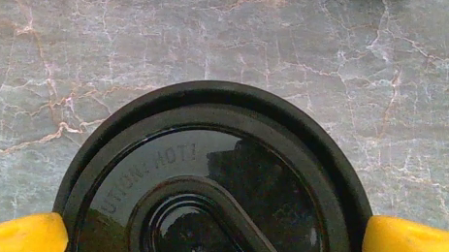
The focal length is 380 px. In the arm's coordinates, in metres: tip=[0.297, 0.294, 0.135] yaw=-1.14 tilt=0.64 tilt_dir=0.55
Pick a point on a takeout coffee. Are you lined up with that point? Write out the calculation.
Takeout coffee: at (210, 236)
Where the gripper would land if lowered vertically: (215, 234)
Offset right in the image ≈ -0.001 m
Offset up in the image ≈ 0.000 m
Image right, in the arm's axes = (cos(yaw), sin(yaw)) = (cos(-1.14), sin(-1.14)) = (0.418, -0.909)
Image up, in the arm's axes = (-sin(yaw), cos(yaw)) = (0.909, 0.418)
Move = offset right × image right + offset up × image up = -0.001 × (0.418, -0.909) + 0.000 × (0.909, 0.418) = (0.000, 0.001) m
Goal = tip + move = (0.297, 0.294) + (0.000, 0.001) = (0.297, 0.295) m
Length of the move = √(0.000² + 0.001²) = 0.001 m
Lined up (within 0.02 m)? 0.001 < 0.02, so yes
